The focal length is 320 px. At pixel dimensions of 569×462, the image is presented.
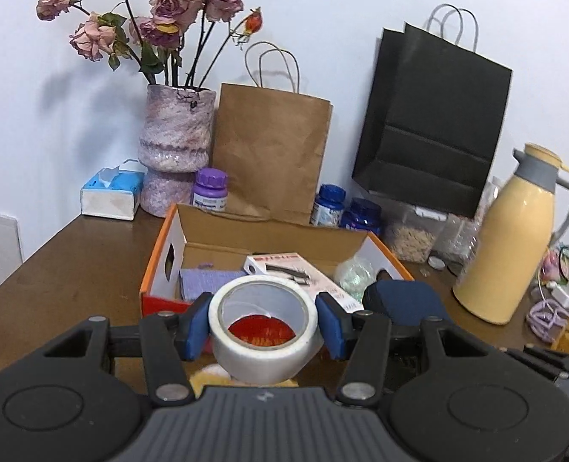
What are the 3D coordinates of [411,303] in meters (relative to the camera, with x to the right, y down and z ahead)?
(0.086, 0.049, 0.200)

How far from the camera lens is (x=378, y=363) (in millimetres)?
73

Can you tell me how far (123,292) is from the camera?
1.155ft

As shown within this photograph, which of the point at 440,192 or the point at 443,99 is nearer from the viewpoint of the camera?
the point at 443,99

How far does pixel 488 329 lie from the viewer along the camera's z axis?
0.45 metres

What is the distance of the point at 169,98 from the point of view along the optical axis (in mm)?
459

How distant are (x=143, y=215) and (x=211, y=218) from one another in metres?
0.17

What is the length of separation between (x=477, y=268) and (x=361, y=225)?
9.62 inches

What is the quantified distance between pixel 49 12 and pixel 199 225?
0.47m

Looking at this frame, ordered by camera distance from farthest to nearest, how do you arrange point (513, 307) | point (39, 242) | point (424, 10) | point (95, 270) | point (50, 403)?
point (39, 242), point (424, 10), point (513, 307), point (95, 270), point (50, 403)

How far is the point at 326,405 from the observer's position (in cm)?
5.7

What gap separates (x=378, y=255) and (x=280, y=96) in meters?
0.32

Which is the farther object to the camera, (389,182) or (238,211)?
(238,211)

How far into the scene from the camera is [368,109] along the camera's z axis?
0.59 metres

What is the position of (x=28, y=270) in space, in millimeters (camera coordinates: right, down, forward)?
(-342, 57, 323)

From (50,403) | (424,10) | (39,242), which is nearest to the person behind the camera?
(50,403)

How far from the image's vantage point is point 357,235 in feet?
1.74

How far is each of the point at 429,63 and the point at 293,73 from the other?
0.27m

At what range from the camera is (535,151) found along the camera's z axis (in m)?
0.40

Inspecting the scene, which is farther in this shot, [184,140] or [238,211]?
[238,211]

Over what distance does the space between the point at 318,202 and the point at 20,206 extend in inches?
30.97

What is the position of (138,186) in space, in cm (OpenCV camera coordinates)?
(-27.1, -8.2, 54.4)

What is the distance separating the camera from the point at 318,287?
1.370 ft
